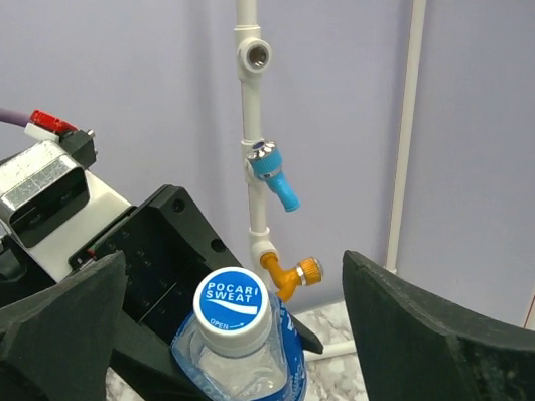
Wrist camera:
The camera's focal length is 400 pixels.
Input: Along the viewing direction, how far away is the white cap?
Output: 15.0 cm
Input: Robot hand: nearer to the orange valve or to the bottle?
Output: the bottle
